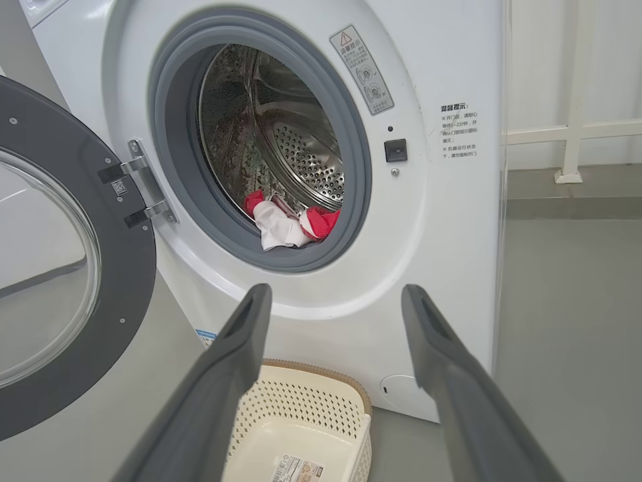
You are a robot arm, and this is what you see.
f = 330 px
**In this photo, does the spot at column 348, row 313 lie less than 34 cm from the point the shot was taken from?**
no

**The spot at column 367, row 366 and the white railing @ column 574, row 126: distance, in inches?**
Around 32.5 in, point to point.

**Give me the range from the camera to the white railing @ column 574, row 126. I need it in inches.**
Maybe 31.9 in.

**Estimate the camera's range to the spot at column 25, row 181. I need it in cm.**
It's 38.2 cm away.

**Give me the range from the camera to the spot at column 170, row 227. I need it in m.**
Somewhere near 0.539 m.

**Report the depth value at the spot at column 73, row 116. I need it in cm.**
The camera is 41.4 cm from the spot at column 73, row 116.

